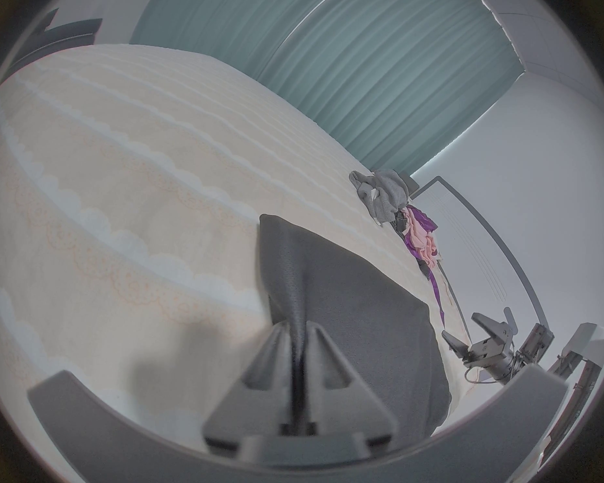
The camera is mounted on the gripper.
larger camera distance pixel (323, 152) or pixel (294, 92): pixel (294, 92)
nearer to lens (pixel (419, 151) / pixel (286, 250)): pixel (286, 250)
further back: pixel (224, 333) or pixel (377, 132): pixel (377, 132)
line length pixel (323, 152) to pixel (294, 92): 111.6 centimetres
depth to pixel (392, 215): 39.3 centimetres
